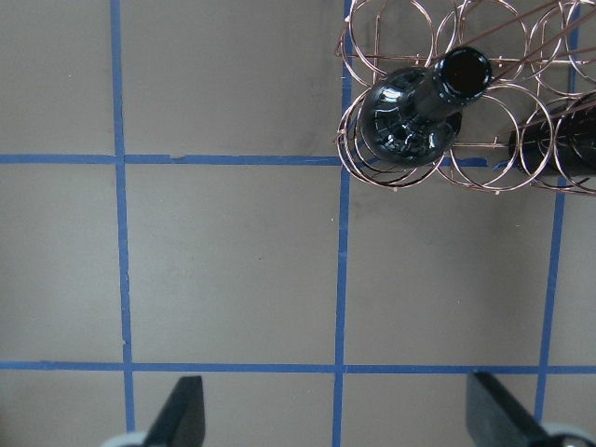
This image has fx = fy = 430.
Along the hand's up/down axis, how far is the bottle @ (x=411, y=114) from the gripper's pointing line? No need to be exact.
Answer:
Up 5 inches
What left-right shift would put the TCP in line with the bottle @ (x=411, y=114)? No need to be exact.
Answer:
Right 2 inches
how much further forward from the gripper tips to the bottle @ (x=411, y=114)
No need to be exact.
Answer:
5 inches
